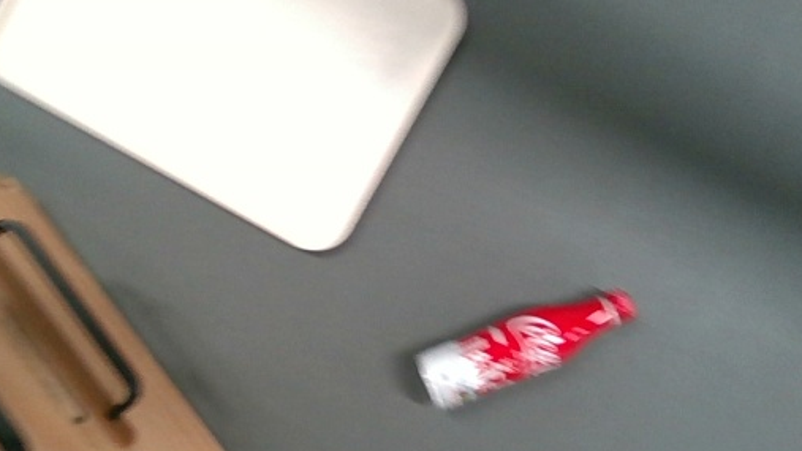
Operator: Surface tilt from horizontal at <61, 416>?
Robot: 89 deg
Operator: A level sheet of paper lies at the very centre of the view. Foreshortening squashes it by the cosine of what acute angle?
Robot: 3 deg
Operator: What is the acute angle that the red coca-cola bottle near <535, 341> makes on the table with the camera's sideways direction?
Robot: 21 deg
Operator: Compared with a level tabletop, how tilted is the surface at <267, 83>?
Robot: 0 deg
